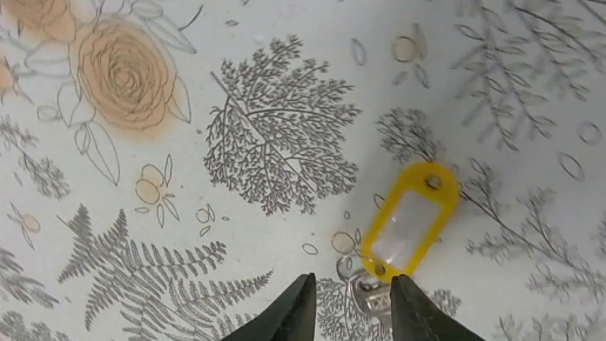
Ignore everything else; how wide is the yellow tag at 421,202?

0.022 m

